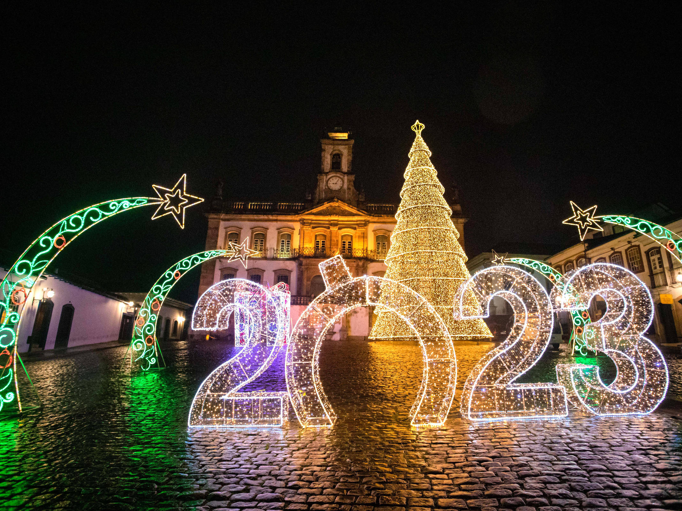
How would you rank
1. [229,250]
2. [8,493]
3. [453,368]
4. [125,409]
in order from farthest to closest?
[229,250] > [125,409] > [453,368] > [8,493]

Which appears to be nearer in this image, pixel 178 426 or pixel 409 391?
pixel 178 426

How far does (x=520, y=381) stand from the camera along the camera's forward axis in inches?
273

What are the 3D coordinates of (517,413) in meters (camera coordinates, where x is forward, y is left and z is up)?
(4.47, -2.28, -2.03)

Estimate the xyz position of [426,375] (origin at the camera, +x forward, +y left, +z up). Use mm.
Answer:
(4377, -1067, -1500)

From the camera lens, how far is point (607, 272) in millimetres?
5042

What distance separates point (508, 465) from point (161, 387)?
624 centimetres

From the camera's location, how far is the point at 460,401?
211 inches

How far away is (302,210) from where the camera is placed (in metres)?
30.9

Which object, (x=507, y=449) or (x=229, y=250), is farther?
(x=229, y=250)

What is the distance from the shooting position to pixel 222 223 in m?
29.8

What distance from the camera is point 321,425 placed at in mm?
4237

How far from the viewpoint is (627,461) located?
3050mm

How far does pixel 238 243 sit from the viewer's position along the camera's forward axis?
29.9 m

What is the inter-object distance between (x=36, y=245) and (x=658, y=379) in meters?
9.11

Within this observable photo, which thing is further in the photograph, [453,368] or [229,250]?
[229,250]

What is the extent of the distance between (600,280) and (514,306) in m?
1.28

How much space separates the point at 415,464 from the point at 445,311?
12.9 metres

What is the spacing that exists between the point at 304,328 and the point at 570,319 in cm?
2550

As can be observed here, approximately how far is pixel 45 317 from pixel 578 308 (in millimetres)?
17712

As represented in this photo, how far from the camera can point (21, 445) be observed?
368cm

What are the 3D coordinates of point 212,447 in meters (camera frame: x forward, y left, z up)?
(3.60, 1.29, -1.94)

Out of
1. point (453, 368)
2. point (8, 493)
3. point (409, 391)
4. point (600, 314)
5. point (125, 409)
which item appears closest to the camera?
point (8, 493)
